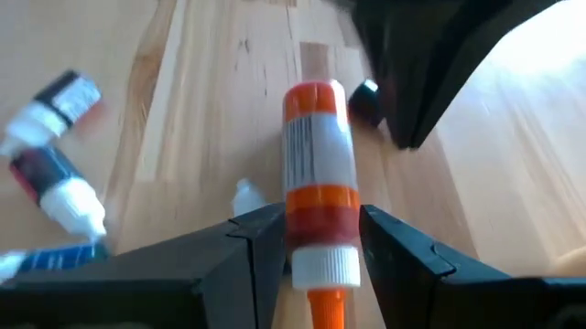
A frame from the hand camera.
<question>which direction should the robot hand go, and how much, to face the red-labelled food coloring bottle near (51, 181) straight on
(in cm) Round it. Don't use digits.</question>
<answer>Left by eleven centimetres, up by one centimetre</answer>
